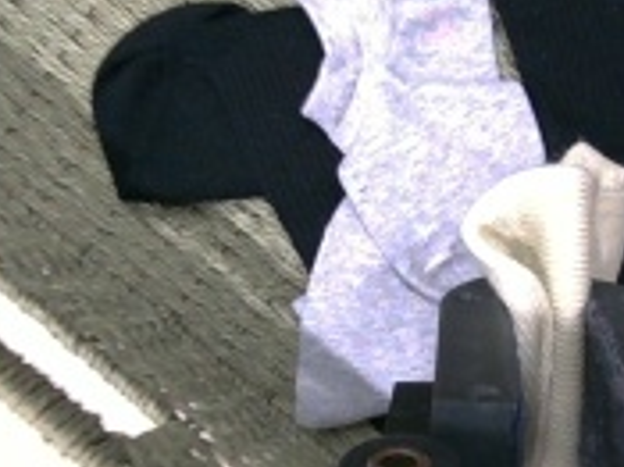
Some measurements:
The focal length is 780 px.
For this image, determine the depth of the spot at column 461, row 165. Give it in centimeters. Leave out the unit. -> 27.5
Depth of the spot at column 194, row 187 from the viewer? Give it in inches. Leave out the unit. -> 12.2
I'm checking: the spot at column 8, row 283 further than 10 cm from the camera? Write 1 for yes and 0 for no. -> 1
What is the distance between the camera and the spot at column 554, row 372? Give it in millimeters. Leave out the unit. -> 101
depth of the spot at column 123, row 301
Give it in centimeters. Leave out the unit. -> 31.3
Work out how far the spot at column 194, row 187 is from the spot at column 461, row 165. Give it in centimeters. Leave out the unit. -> 10.3
